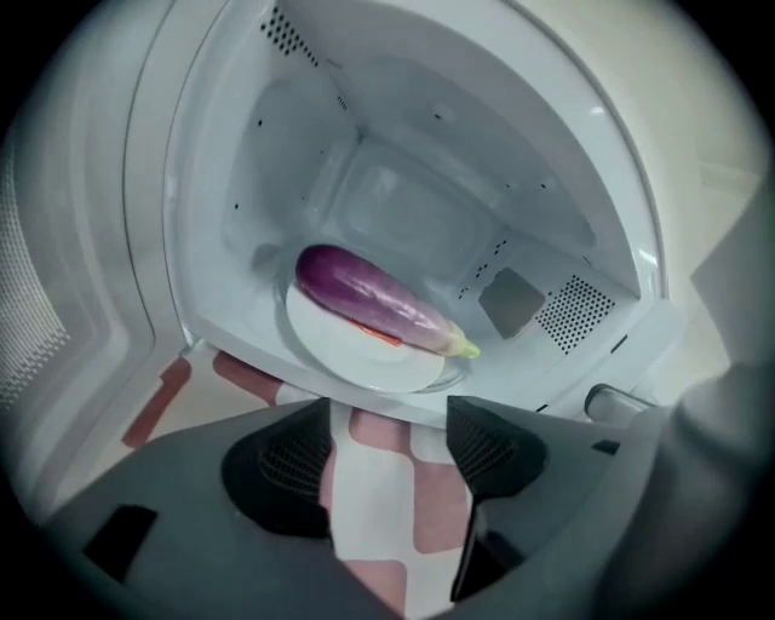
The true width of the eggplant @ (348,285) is 0.042 m.
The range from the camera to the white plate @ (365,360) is 0.137 m.
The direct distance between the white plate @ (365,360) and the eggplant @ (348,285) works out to 0.058 m.
